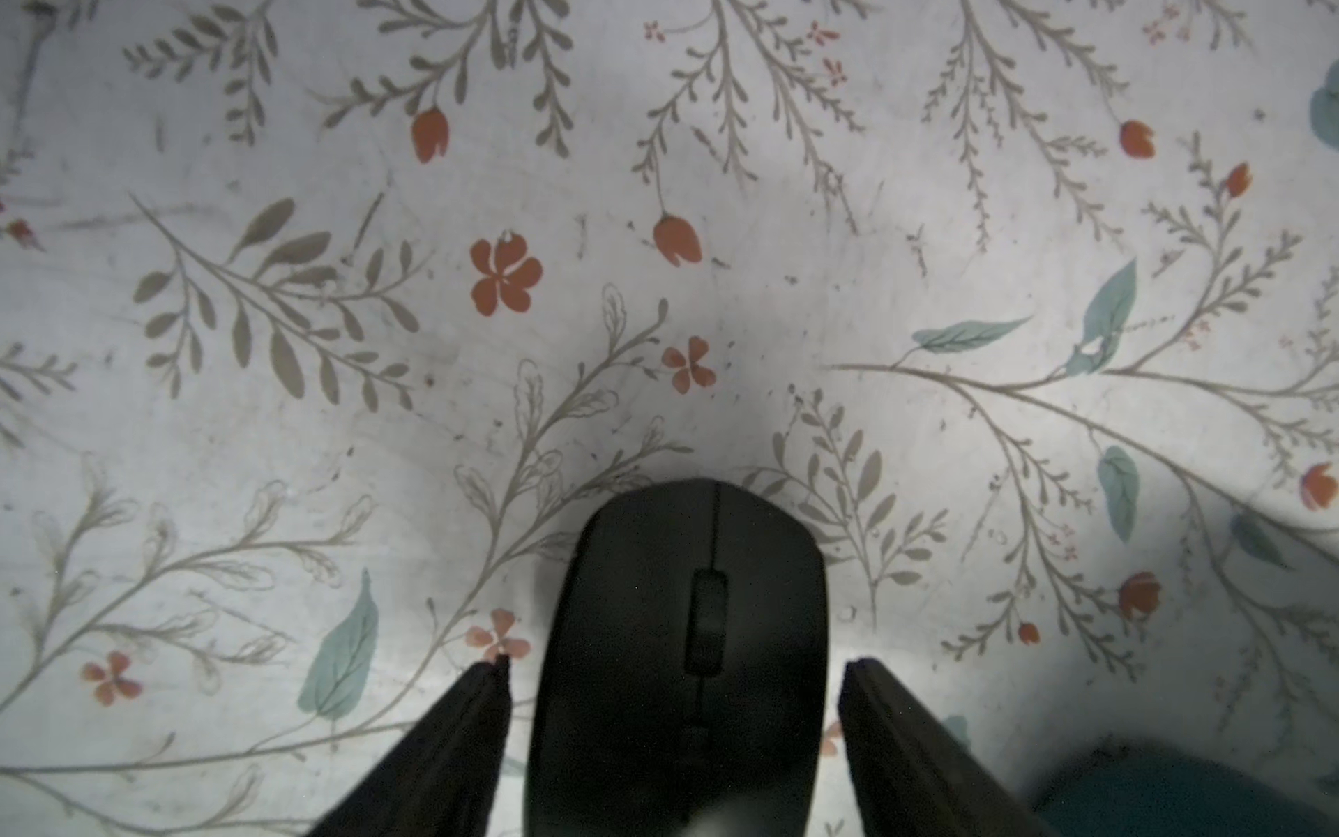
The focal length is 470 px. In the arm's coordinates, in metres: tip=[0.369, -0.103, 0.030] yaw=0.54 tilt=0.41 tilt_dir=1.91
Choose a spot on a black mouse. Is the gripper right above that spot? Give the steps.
Black mouse: pixel (682, 653)
Going straight down, the gripper lands at: (669, 683)
Error right in the picture ≈ 0.003 m
Error up in the picture ≈ 0.010 m
Picture right, in the arm's axes = (cos(yaw), sin(yaw)) = (cos(0.54), sin(0.54)) = (0.858, 0.514)
Picture up, in the arm's axes = (-sin(yaw), cos(yaw)) = (-0.514, 0.858)
Move = error right · picture right + error up · picture up = 0.003 · (0.858, 0.514) + 0.010 · (-0.514, 0.858) = (-0.003, 0.010) m
Target = tip + move = (0.369, -0.103) + (-0.003, 0.010) = (0.366, -0.093) m
Distance to move = √((-0.003)² + 0.010²) = 0.010 m
Lined up (within 0.02 m)? 0.010 < 0.02, so yes
